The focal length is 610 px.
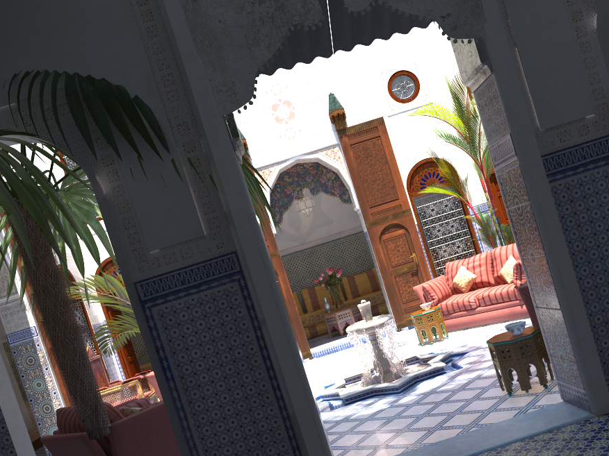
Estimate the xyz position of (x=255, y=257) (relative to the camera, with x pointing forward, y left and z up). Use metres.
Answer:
(2.43, 0.19, -0.12)

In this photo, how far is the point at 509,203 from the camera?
2699 mm

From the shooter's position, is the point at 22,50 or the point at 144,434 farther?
the point at 144,434

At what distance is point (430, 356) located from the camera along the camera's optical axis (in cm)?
494

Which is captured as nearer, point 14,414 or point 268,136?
point 14,414

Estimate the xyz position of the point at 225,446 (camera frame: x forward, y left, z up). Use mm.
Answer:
(2636, 355, -977)

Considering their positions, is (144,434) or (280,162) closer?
(144,434)

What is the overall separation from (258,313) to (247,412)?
45 centimetres

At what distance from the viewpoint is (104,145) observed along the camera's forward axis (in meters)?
2.74

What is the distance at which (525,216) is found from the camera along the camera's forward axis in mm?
2560

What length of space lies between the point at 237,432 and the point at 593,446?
4.79 feet

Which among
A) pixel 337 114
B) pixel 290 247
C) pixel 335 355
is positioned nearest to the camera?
pixel 335 355

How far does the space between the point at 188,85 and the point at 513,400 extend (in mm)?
2317

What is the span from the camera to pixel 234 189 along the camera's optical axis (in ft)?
8.04

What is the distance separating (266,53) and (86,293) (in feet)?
7.84

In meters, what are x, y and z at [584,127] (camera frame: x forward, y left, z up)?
(2.79, -1.26, 0.45)

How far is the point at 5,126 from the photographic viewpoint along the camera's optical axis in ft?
9.00

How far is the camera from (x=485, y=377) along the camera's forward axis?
389cm

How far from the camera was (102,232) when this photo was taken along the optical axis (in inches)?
163

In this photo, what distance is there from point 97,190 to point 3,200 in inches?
17.3

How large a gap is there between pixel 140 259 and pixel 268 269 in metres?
0.64

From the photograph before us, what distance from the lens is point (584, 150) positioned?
278cm

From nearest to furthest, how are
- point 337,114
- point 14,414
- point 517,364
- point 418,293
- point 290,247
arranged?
point 14,414
point 517,364
point 418,293
point 337,114
point 290,247
